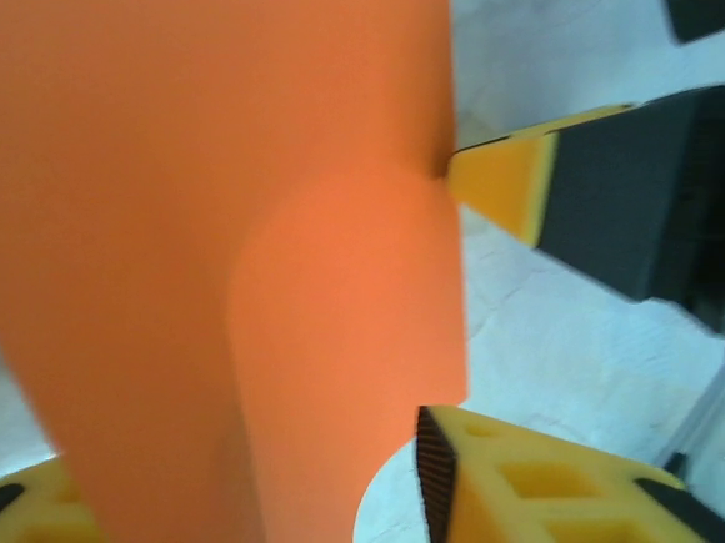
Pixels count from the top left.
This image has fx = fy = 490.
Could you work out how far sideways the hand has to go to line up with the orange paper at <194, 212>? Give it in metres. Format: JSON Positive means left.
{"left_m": 0.031}
